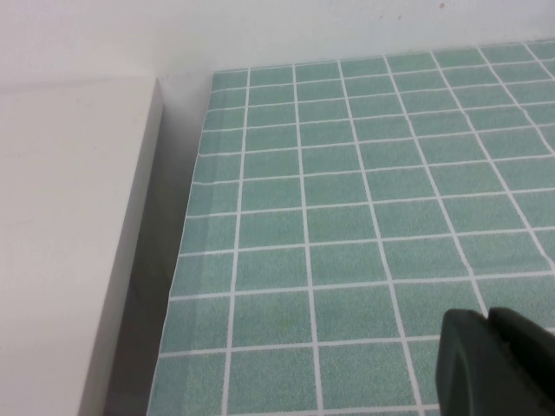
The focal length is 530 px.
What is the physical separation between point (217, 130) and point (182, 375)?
0.267m

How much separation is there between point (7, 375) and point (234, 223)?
0.570 feet

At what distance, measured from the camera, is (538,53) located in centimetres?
55.2

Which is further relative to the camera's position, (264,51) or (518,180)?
(264,51)

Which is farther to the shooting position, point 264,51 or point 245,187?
point 264,51

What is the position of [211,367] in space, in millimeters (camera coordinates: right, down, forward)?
(-38, 86, 293)

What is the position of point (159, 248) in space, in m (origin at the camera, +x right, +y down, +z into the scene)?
(-0.148, 0.043, 0.650)

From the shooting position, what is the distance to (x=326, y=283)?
0.335 meters

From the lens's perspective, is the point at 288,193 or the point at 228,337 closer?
the point at 228,337

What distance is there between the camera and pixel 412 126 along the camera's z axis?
1.537 feet

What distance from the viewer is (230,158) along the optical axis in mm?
460

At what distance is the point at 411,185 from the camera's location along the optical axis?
0.403 m

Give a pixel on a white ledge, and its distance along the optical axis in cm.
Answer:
(70, 243), 36.9 cm

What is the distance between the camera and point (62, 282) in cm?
34.0

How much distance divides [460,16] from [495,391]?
0.544 m

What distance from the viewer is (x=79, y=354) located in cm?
29.4

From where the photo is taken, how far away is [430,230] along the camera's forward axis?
36.2 centimetres

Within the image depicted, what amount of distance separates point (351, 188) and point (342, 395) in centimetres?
18.0
